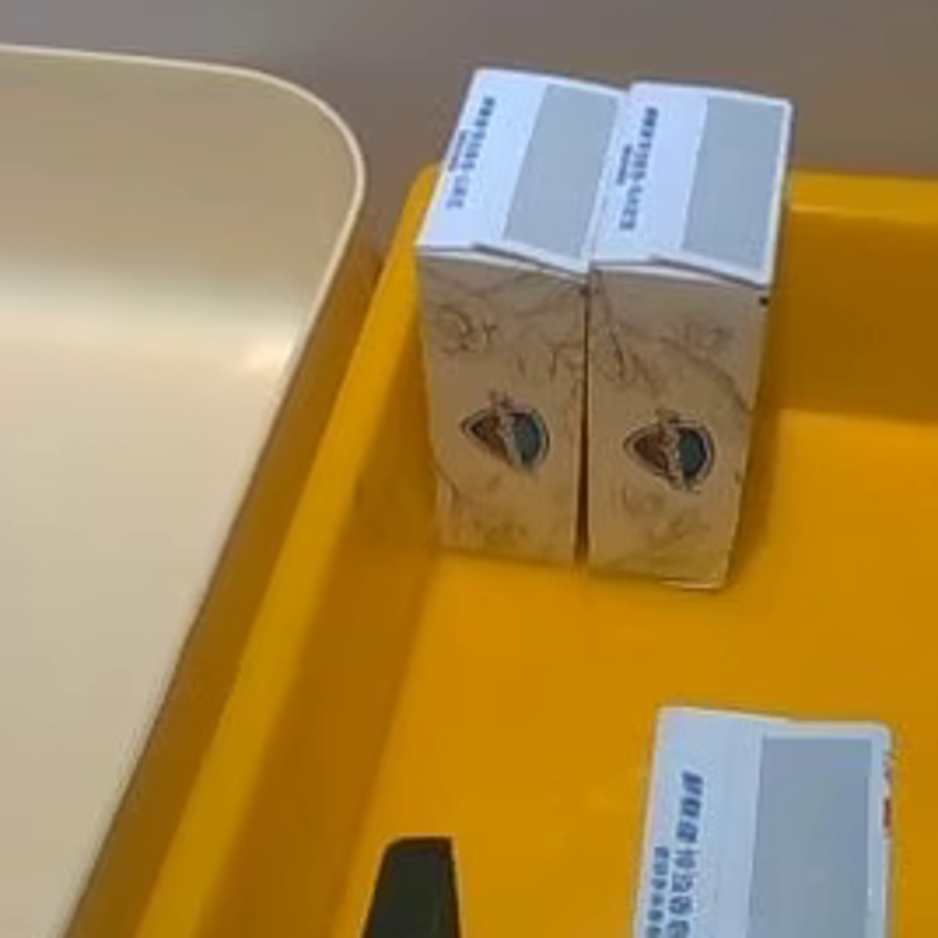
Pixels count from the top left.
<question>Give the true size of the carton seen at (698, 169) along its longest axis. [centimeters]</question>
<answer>11.2 centimeters</answer>
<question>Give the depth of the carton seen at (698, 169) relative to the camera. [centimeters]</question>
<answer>28.0 centimeters</answer>
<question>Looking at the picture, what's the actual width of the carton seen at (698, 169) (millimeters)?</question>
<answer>34 millimeters</answer>
